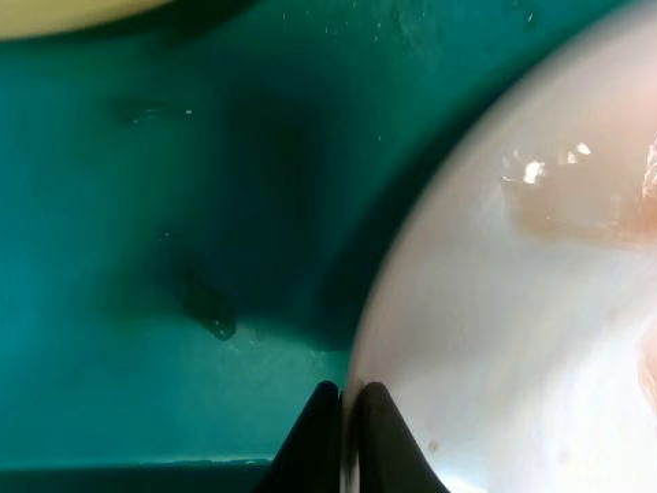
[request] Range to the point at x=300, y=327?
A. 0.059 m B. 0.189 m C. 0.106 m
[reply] C
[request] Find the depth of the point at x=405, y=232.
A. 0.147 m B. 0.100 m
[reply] B
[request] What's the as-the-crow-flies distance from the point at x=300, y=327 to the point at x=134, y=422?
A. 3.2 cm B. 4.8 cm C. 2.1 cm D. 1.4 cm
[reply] B
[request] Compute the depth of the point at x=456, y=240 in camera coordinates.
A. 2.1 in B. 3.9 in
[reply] B
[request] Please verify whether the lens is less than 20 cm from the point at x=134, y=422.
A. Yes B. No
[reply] A
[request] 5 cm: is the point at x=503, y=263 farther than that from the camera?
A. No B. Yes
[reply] B
